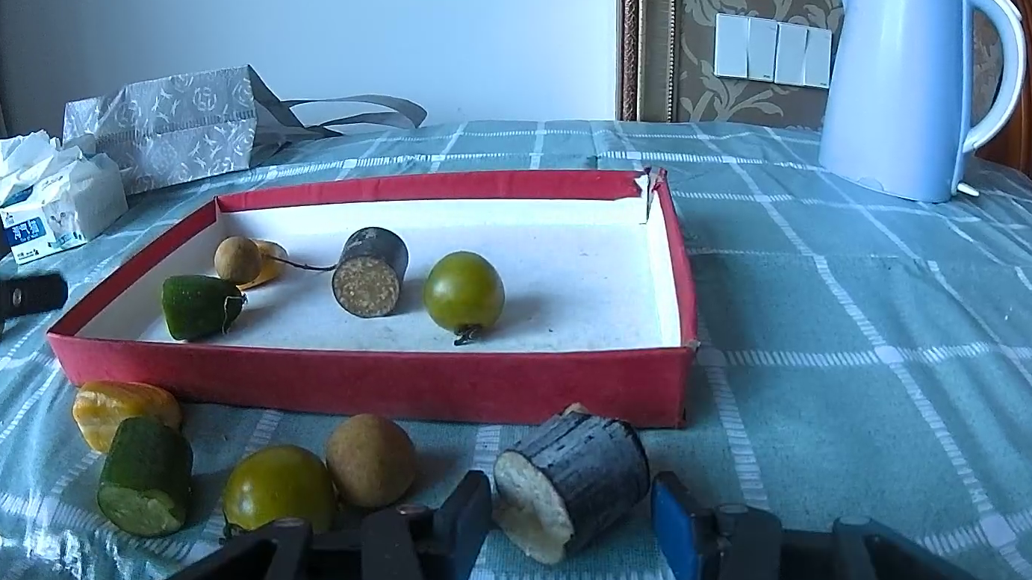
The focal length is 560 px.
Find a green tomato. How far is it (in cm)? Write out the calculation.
Location: (464, 290)
Edges: (446, 330), (484, 257)
Size in the image = √((484 - 446)² + (330 - 257)²) = 82 px
True size ≈ 3.5 cm
Distance = focal length · true size / size in the image = 560 · 3.5 / 82 = 23.9 cm
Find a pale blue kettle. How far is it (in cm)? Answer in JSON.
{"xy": [914, 78], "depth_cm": 38.8}
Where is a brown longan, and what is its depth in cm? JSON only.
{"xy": [238, 258], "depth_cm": 26.8}
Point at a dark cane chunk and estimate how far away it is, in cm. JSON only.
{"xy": [370, 273], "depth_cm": 24.4}
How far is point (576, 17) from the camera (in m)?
0.652
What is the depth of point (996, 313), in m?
0.265
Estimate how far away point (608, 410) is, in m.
0.189
